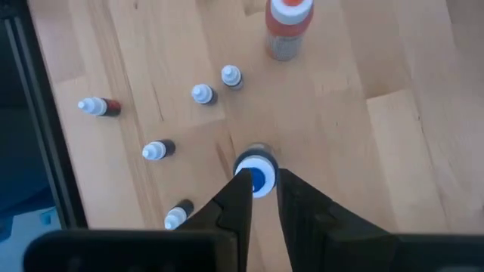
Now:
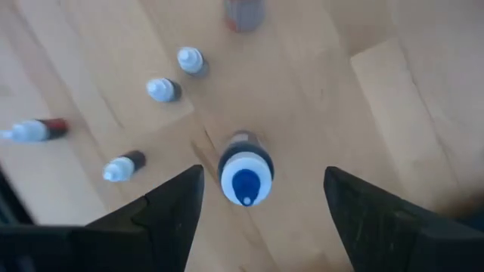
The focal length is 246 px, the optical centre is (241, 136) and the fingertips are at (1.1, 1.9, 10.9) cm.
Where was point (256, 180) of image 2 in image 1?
[263, 178]
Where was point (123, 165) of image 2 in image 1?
[158, 148]
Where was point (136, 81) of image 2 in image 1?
[183, 83]
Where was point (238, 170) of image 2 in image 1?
[250, 167]
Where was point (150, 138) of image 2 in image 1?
[182, 132]
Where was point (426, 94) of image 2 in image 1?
[432, 145]
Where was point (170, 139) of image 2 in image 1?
[199, 136]
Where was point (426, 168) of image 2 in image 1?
[422, 213]
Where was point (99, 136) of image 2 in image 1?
[143, 121]
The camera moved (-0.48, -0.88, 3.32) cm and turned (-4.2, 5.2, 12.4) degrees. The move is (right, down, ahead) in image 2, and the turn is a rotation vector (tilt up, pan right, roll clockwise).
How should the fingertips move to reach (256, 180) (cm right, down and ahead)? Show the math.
Same point in image 1: (263, 178)
Lens distortion: small
Without the rotation = (263, 178) rotated by (4.2, -5.2, -12.4) degrees = (247, 156)
Shift in y = 156 - 180 = -24 px
Pixels from centre = 156 - 136 = 20 px
Depth = (focal length * move down - pixels from centre * move ahead) / shift = (246 * (-0.88) - 20 * 3.32) / (-24) = (-216.48 - 66.4) / (-24) = -282.88 / (-24) = 11.8 cm
Right of the camera = (x - centre x) * depth / focal length = (256 - 241) * 11.8 / 246 = 0.7 cm
Down from the camera = (y - centre y) * depth / focal length = (180 - 136) * 11.8 / 246 = 2.1 cm
Offset = (right, down, depth) - fingertips = (0.7, 2.1, 11.8) - (1.1, 1.9, 10.9) = (-0.4, 0.2, 0.9) cm
Between the fingers? maybe
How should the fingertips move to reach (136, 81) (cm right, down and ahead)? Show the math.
Same point in image 1: (183, 83)
Lens distortion: small
Without the rotation = (183, 83) rotated by (4.2, -5.2, -12.4) degrees = (145, 79)
Shift in x = 145 - 136 = 9 px, too small to triangulate
Depth by eye ≈ 20.5 cm
Right of the camera = (x - centre x) * depth / focal length = (136 - 241) * 20.5 / 246 = -8.8 cm
Down from the camera = (y - centre y) * depth / focal length = (81 - 136) * 20.5 / 246 = -4.6 cm
Offset = (right, down, depth) - fingertips = (-8.8, -4.6, 20.5) - (1.1, 1.9, 10.9) = (-9.9, -6.5, 9.6) cm
Between the fingers? no
